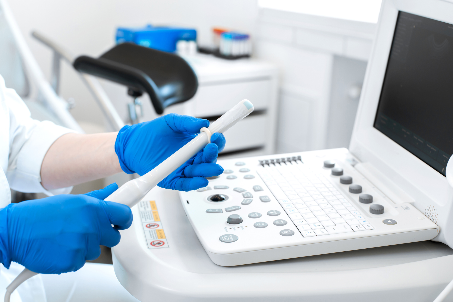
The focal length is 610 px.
Operator: Determine the physical width of the blue nitrile glove at 165,144. Use centimeters. Tell me briefly.
Robot: The blue nitrile glove at 165,144: about 11.4 cm.
Operator: longest dimension the white keyboard
Use centimeters. Tell me briefly.
Robot: Approximately 34.4 cm.
Operator: Determine the distance from the white keyboard at 296,210 to the blue nitrile glove at 165,144. Use centimeters. Answer in a sentence.
Robot: I'd say 23.2 cm.
Operator: What's the distance to the white keyboard from the camera position, in centimeters? Tell me briefly.
Robot: Roughly 83.2 cm from the viewpoint.
